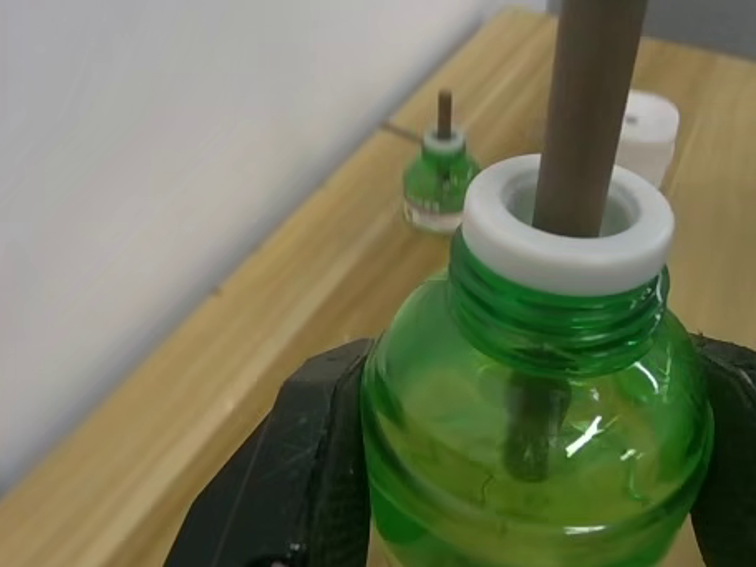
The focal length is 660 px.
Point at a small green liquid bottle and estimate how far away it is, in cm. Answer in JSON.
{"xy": [537, 416], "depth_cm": 6.9}
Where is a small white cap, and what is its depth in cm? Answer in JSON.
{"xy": [619, 261], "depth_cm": 6.3}
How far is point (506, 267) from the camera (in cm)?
6.5
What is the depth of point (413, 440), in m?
0.072
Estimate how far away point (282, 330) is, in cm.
31.4
